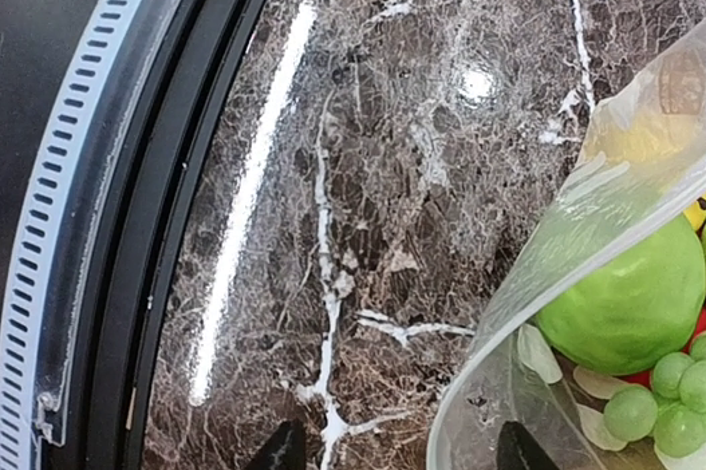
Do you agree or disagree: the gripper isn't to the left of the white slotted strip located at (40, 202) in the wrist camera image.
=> agree
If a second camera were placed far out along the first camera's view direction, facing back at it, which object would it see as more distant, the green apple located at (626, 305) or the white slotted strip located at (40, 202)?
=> the green apple
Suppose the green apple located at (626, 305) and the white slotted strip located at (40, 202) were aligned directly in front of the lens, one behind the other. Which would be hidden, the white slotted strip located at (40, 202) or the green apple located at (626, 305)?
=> the white slotted strip
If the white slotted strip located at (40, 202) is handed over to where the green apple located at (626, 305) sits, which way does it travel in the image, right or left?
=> right
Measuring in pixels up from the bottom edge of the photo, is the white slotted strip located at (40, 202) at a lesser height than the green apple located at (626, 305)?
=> no
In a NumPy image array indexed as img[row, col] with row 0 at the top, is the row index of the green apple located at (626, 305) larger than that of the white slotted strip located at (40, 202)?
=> yes
